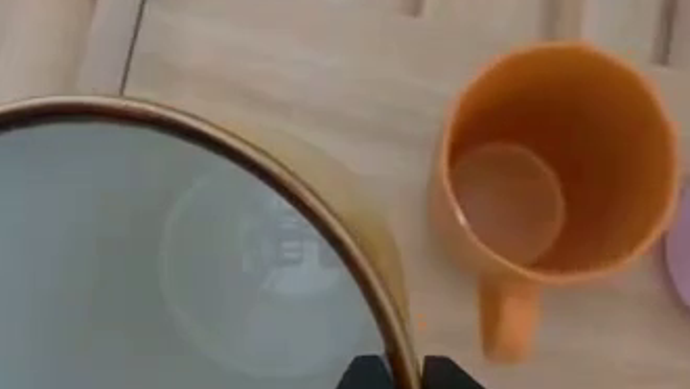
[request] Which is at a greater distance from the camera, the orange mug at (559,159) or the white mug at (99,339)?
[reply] The orange mug lies farther out.
